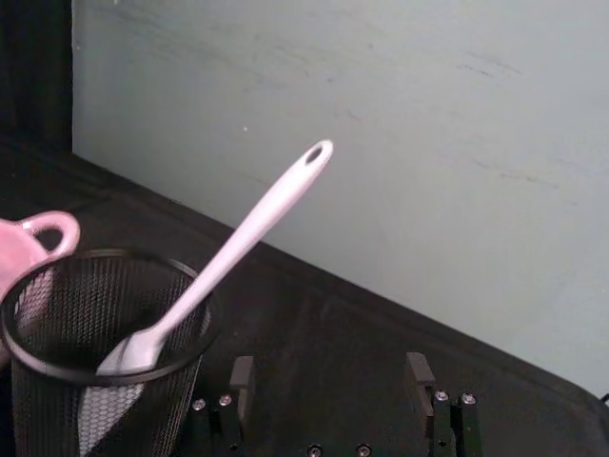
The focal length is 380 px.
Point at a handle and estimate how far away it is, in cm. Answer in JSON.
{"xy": [297, 180], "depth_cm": 17.5}
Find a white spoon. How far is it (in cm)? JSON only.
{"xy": [136, 354], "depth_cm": 17.9}
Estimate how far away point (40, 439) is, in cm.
14.9
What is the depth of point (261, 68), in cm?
68.6
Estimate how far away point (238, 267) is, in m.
0.391
